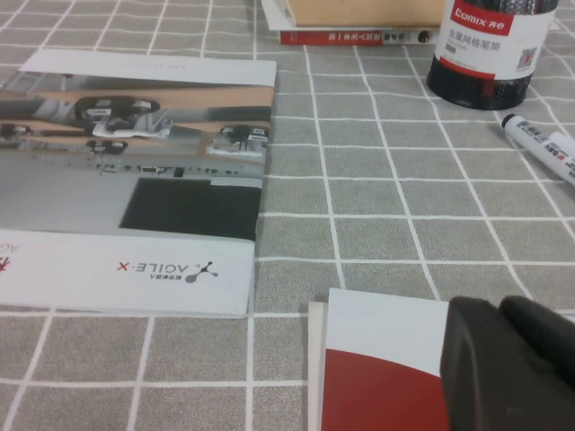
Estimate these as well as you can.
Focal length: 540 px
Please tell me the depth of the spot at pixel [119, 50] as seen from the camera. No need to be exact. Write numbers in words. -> Fifty centimetres
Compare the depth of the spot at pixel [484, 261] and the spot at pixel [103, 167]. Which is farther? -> The spot at pixel [103, 167]
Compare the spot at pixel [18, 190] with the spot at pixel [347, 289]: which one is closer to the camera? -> The spot at pixel [347, 289]
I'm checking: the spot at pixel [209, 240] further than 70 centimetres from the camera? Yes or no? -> No
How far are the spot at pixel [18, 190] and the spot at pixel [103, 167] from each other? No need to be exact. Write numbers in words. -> Five centimetres
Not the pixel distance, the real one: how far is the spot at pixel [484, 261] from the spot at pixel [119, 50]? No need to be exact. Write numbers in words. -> Thirty-seven centimetres
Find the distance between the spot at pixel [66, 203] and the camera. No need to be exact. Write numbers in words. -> Thirty-three centimetres
